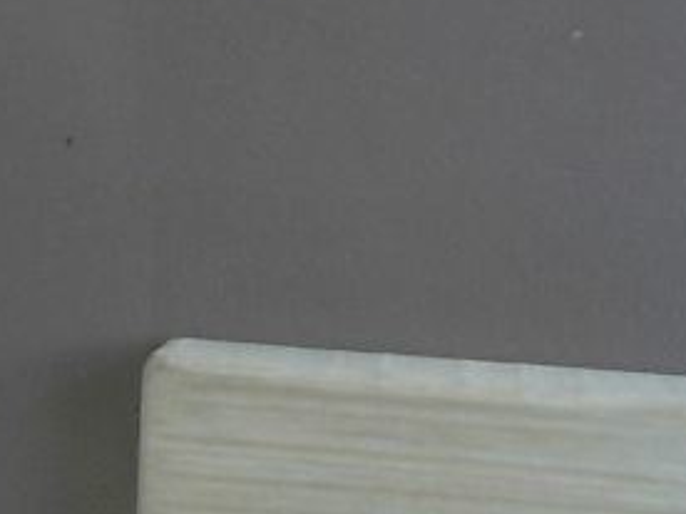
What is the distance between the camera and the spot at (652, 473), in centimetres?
19.1
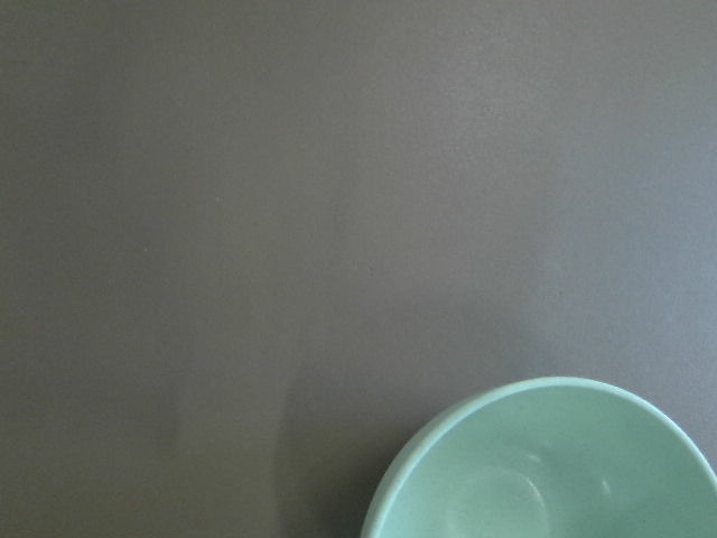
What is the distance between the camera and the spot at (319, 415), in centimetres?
20.4
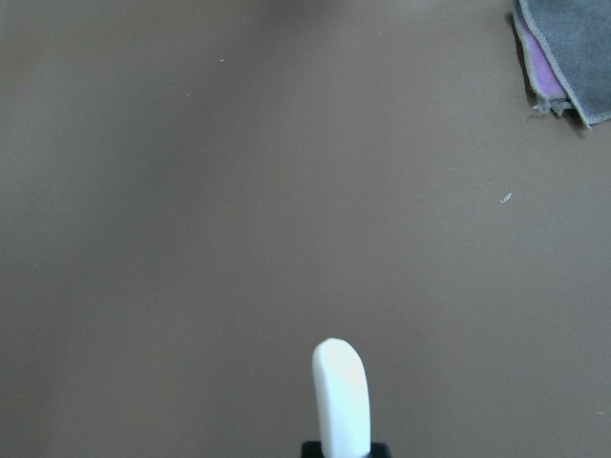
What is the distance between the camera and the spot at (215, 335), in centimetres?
30.6
